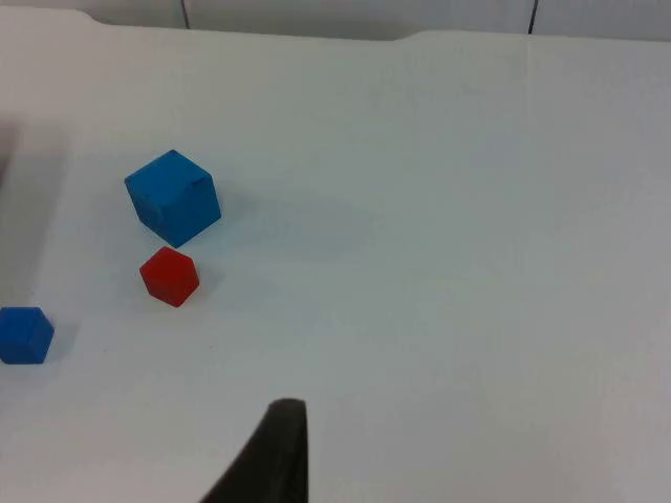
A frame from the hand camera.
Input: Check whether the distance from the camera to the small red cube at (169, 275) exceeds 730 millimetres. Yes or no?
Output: No.
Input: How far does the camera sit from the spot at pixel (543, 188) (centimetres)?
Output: About 55.6 centimetres.
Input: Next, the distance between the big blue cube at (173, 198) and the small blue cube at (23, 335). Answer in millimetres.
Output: About 142 millimetres.
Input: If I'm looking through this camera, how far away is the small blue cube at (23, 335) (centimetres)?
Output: About 43.8 centimetres.
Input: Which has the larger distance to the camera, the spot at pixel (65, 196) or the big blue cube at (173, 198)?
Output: The spot at pixel (65, 196).
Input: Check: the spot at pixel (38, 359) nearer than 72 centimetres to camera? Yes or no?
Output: Yes.
